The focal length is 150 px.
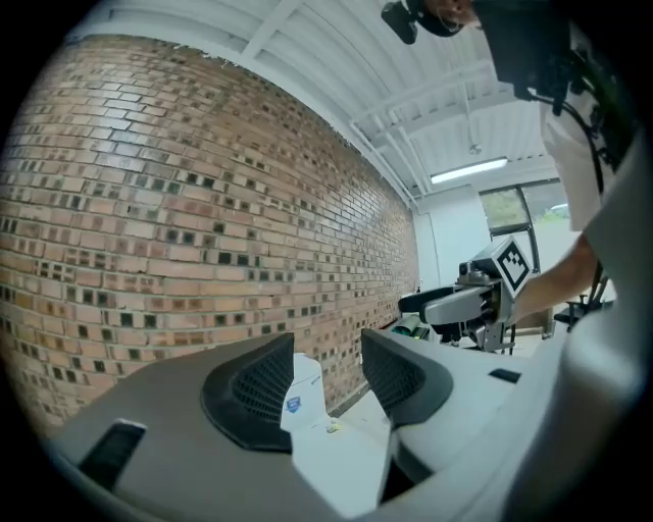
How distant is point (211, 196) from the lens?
1.719 ft

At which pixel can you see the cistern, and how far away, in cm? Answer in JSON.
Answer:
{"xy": [301, 393], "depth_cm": 48.2}

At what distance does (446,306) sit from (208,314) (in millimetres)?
691

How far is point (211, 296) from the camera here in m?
0.495

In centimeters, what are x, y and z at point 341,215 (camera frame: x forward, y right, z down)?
(114.2, 9.9, -30.7)

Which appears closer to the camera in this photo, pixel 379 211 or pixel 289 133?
pixel 289 133

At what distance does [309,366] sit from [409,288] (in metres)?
2.141

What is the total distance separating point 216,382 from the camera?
41 mm

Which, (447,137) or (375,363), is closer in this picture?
(375,363)

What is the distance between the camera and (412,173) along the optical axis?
6.947 feet

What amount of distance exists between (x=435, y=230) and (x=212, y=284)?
11.127 feet

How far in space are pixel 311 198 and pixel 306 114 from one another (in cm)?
81.3

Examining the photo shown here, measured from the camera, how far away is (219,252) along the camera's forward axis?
538mm

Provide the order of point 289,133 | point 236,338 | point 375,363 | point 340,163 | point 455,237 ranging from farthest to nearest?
point 455,237 > point 340,163 > point 289,133 > point 236,338 > point 375,363

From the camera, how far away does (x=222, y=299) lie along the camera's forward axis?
0.525 m

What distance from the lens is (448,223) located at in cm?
249.8

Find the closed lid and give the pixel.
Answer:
(342,460)

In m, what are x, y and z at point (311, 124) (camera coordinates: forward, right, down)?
(1.030, -0.135, -1.073)

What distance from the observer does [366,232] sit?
139.8 cm
